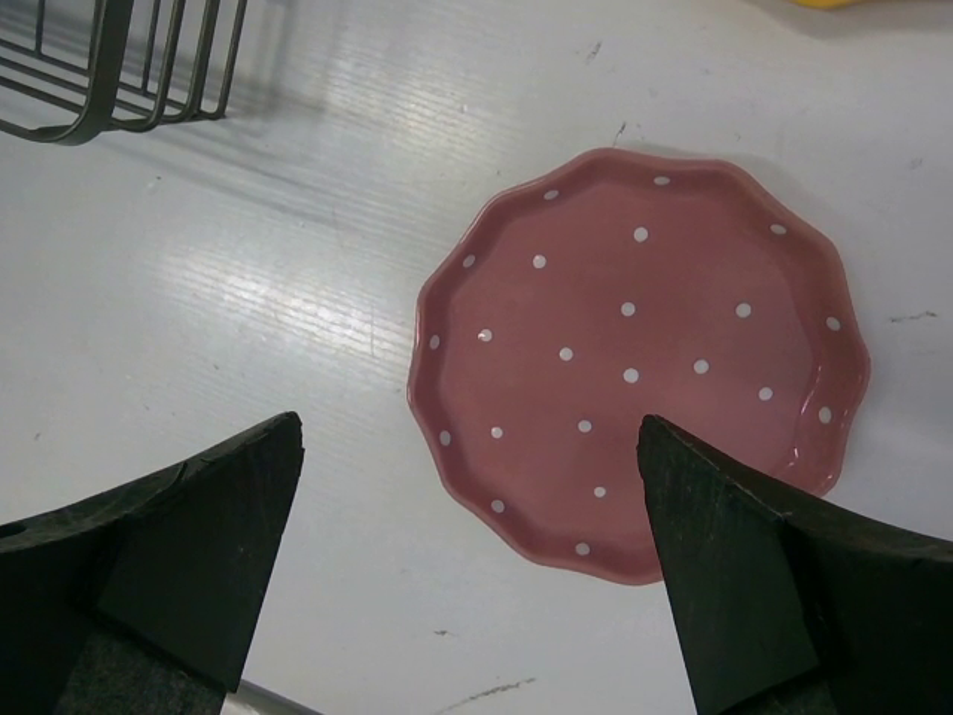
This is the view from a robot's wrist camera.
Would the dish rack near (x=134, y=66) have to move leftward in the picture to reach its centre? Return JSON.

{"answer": "no"}

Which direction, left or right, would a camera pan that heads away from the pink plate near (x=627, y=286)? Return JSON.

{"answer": "left"}

